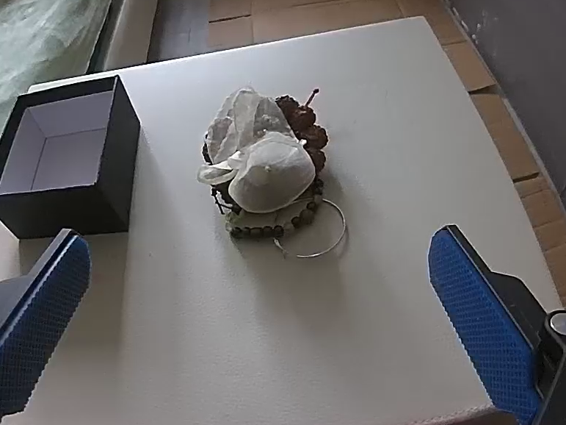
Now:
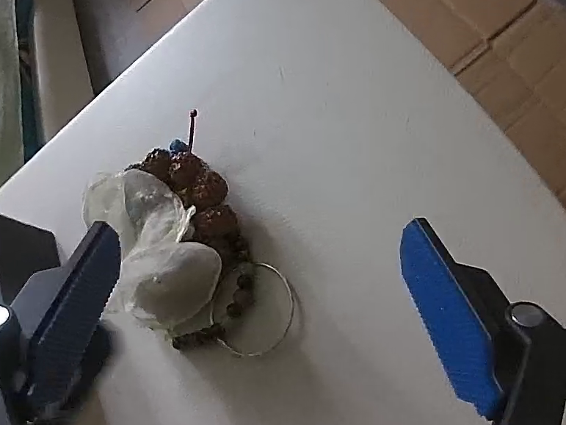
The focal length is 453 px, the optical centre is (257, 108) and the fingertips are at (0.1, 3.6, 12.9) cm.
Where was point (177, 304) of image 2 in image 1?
[265, 197]
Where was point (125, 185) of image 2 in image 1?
[259, 105]
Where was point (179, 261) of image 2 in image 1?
[289, 164]
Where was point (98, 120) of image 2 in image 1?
[198, 71]
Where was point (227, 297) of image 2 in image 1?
[295, 212]
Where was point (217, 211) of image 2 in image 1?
[318, 151]
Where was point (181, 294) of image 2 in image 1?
[273, 190]
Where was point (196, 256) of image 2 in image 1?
[302, 167]
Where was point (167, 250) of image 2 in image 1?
[282, 154]
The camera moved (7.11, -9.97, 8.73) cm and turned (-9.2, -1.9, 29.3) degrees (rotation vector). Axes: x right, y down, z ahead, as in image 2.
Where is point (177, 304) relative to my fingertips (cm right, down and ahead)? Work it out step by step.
In image 1: (265, 197)
Lens distortion: too large to triangulate
Depth by eye ≈ 20.7 cm
Right of the camera ≈ -4.0 cm
Down from the camera ≈ 9.7 cm
Offset = (right, down, depth) − fingertips = (-4.0, 9.7, 20.7) − (0.1, 3.6, 12.9) = (-4.1, 6.1, 7.8) cm
Between the fingers? no
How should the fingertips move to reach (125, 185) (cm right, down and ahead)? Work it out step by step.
In image 1: (259, 105)
Lens distortion: small
Without the rotation = (259, 105) rotated by (9.2, 1.9, -29.3) degrees = (253, 30)
Parallax in y = 30 − 185 = -155 px
Pixels from centre = 30 − 108 = -78 px
Depth = (focal length × move down − pixels from centre × move ahead) ÷ parallax = (453 × (-9.97) − (-78) × 8.73) ÷ (-155) = (-4516.41 − (-680.94)) ÷ (-155) = -3835.47 ÷ (-155) = 24.7 cm
Right of the camera ≈ -7.5 cm
Down from the camera ≈ 4.4 cm
Offset = (right, down, depth) − fingertips = (-7.5, 4.4, 24.7) − (0.1, 3.6, 12.9) = (-7.6, 0.8, 11.8) cm
Between the fingers? no
